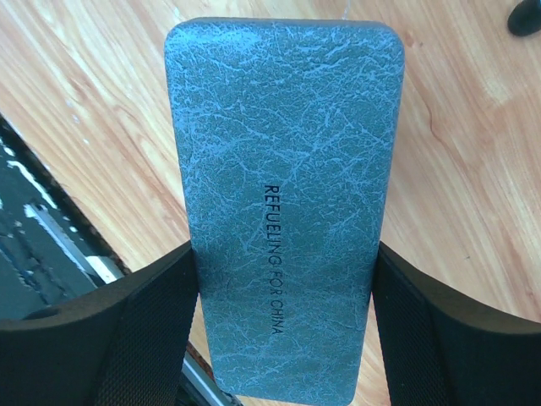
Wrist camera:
Between the spot at (73, 387) and the spot at (130, 30), the one more in the foreground is the spot at (73, 387).
Measured from the camera, the spot at (187, 75) is 3.9 inches away.
Judging by eye, the spot at (427, 333) is 3.1 inches from the camera.
Checking the spot at (302, 370) against the spot at (363, 85), the one with less depth is the spot at (363, 85).
